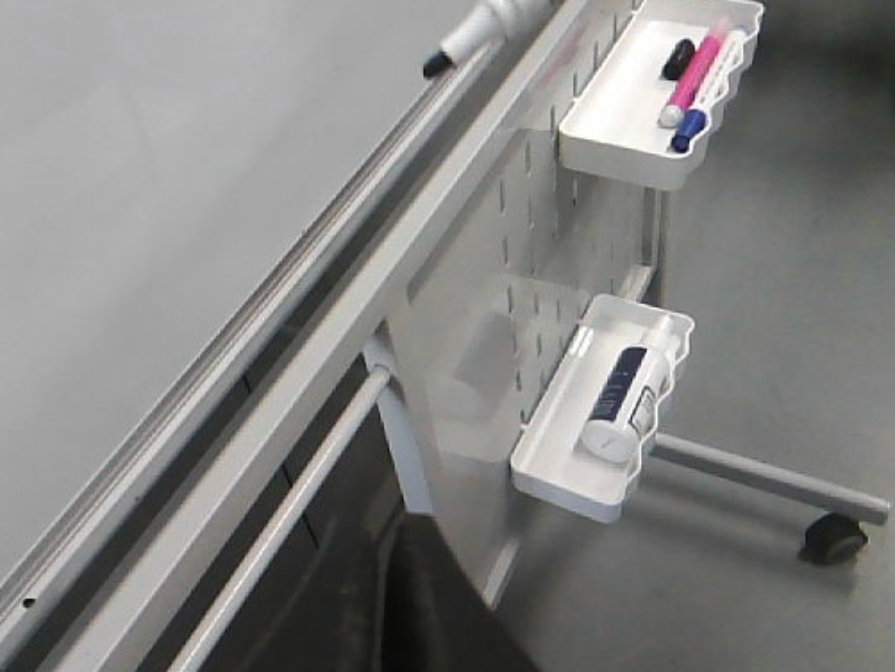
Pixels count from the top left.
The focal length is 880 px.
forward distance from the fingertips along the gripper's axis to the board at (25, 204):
11.1 centimetres
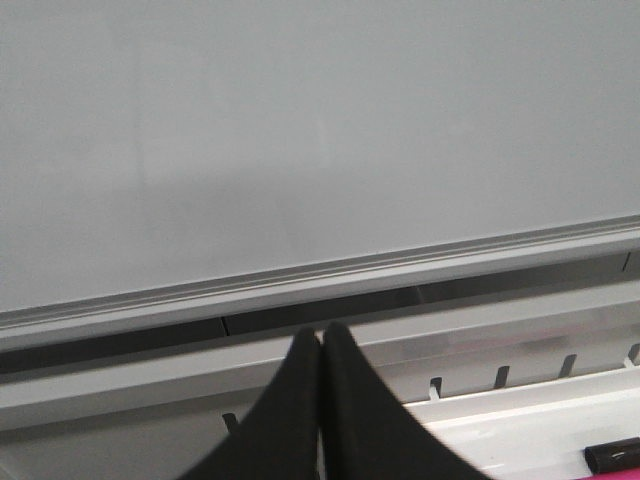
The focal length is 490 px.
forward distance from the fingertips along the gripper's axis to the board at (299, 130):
10.9 centimetres
